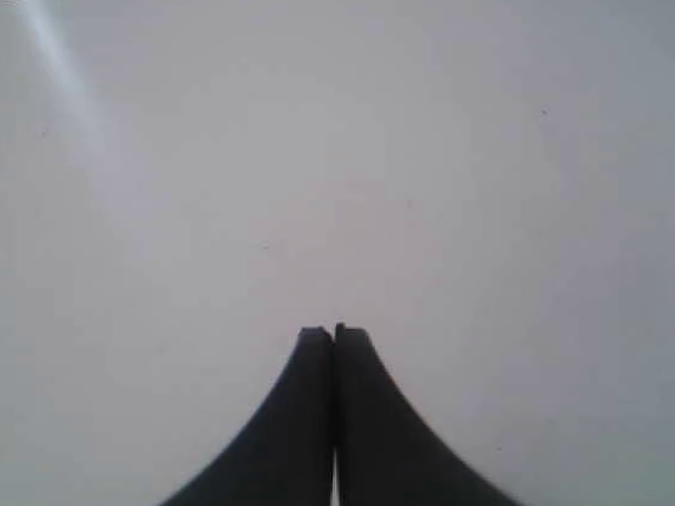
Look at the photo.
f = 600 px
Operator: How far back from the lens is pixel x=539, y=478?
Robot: 22.9 cm
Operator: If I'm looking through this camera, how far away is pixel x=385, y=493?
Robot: 6.7 cm
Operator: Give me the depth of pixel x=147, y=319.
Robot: 30.4 cm
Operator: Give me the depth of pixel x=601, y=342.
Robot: 26.7 cm
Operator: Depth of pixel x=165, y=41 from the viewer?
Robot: 54.0 cm
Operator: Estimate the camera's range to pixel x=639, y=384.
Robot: 25.2 cm
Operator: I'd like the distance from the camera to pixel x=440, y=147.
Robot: 38.0 cm
